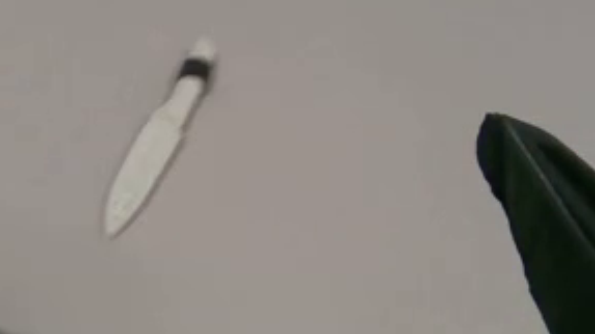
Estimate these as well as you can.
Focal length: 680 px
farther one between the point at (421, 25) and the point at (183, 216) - The point at (421, 25)
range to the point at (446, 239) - 43.6 cm
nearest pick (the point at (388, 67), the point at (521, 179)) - The point at (521, 179)
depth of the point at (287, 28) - 55.6 cm
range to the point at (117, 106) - 45.3 cm
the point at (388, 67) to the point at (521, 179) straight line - 43.4 cm
